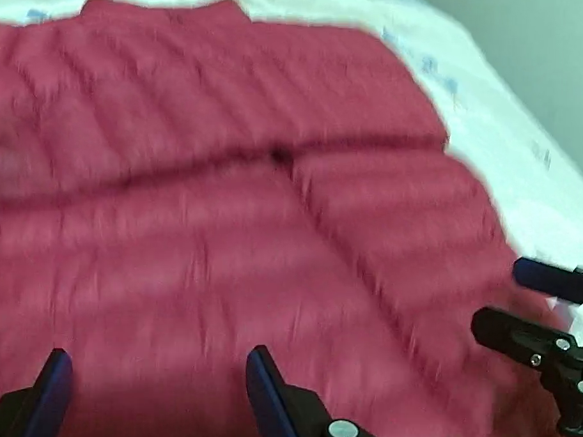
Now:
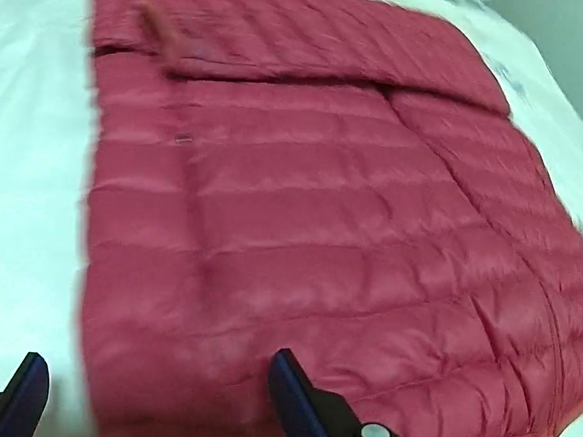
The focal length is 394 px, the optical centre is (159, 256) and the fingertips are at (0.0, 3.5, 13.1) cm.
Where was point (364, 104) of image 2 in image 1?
[245, 194]
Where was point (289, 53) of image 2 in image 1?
[134, 144]
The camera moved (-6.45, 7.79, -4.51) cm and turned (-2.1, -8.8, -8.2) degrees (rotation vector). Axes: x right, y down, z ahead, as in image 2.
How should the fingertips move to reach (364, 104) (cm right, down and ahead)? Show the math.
Match in image 1: (245, 194)
Lens distortion: too large to triangulate
Depth ~ 23.3 cm
Right of the camera ~ 14.2 cm
Down from the camera ~ -10.6 cm
Offset = (right, down, depth) - fingertips = (14.2, -10.6, 23.3) - (0.0, 3.5, 13.1) = (14.2, -14.1, 10.2) cm
Between the fingers? no
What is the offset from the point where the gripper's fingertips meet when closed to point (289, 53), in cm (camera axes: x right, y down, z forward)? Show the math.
Match in image 1: (134, 144)
Lens distortion: too large to triangulate
Depth ~ 24.2 cm
Right of the camera ~ 9.2 cm
Down from the camera ~ -14.4 cm
Offset = (right, down, depth) - fingertips = (9.2, -14.4, 24.2) - (0.0, 3.5, 13.1) = (9.2, -17.9, 11.1) cm
Between the fingers? no
